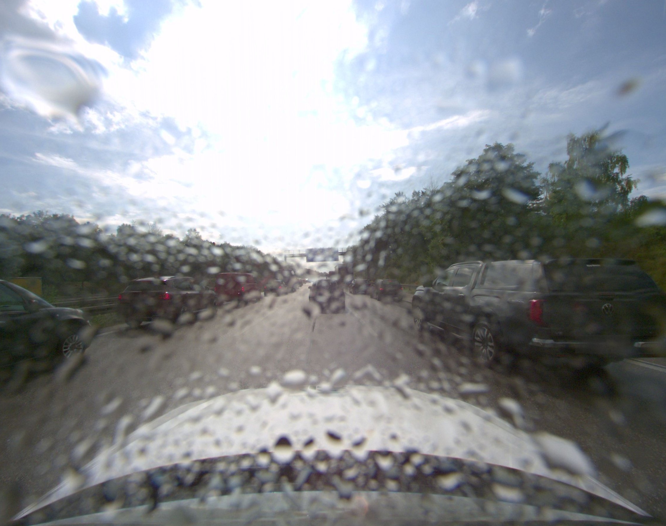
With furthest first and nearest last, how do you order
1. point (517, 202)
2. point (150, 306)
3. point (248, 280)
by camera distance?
point (517, 202), point (248, 280), point (150, 306)

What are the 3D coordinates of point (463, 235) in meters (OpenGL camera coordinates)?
(12.01, 2.44, -27.18)

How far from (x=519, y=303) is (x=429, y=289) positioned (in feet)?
10.4

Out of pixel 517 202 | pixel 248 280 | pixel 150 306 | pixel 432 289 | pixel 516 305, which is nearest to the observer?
pixel 516 305

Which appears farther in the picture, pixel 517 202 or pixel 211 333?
pixel 517 202

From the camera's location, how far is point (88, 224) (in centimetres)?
7231

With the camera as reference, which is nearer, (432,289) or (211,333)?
(432,289)

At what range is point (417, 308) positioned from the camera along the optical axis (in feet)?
27.1

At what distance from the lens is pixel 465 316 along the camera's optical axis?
212 inches

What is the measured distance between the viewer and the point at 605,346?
12.7ft

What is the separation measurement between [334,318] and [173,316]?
18.3 feet

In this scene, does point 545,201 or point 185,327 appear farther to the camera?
point 545,201

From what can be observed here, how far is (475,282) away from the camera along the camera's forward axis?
17.9 ft

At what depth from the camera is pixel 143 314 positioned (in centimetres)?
838

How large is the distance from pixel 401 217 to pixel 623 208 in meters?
26.8

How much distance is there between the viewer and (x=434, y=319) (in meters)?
7.17

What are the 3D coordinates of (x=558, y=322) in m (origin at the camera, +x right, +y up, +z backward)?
(2.88, -0.76, -3.77)

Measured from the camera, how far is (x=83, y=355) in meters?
5.24

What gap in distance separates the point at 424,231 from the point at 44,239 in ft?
214

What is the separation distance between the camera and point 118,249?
7476 cm

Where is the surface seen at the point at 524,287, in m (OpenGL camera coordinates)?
(2.69, -0.35, -4.14)

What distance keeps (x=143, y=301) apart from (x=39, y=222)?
7381cm

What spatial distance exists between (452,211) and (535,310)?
29916 mm
